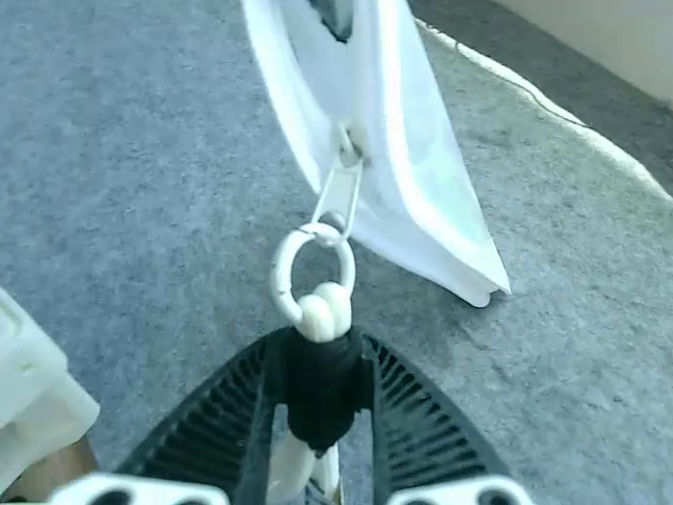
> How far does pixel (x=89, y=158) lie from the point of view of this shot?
roughly 32.6 centimeters
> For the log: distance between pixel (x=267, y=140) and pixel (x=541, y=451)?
roughly 26.4 centimeters
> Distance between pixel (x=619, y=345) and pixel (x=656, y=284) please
roughly 5.8 centimeters
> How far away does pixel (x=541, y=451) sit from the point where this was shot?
roughly 22.0 centimeters
